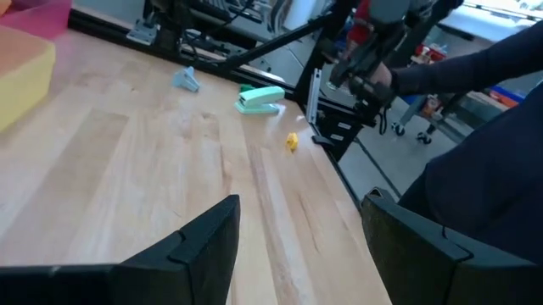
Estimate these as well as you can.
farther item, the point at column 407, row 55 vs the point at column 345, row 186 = the point at column 407, row 55
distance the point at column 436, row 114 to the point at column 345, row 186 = 388 cm
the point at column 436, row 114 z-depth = 372 cm
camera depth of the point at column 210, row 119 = 50 cm
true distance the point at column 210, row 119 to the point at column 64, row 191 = 27 cm
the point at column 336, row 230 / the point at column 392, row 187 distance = 234 cm
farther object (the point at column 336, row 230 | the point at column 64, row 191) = the point at column 336, row 230
